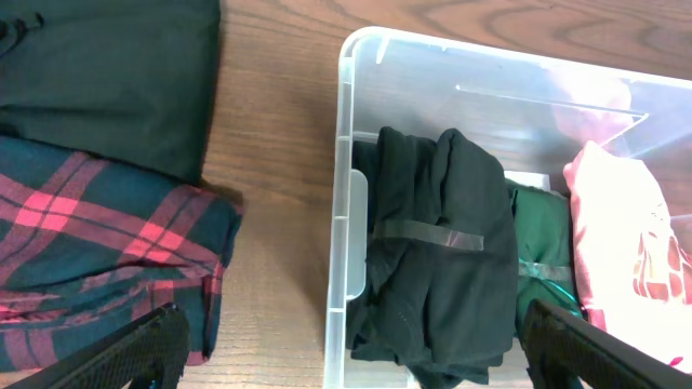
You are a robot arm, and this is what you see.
To reach the pink garment located at (633, 264), the hand has to go right.
In the comparison of the black garment located at (430, 313) and the green garment located at (539, 206), the gripper's nearest is the black garment.
The plaid located at (116, 236) sits 253 millimetres from the camera.
The side-to-side move that centers the gripper on the plaid located at (116, 236) is 168 millimetres left.
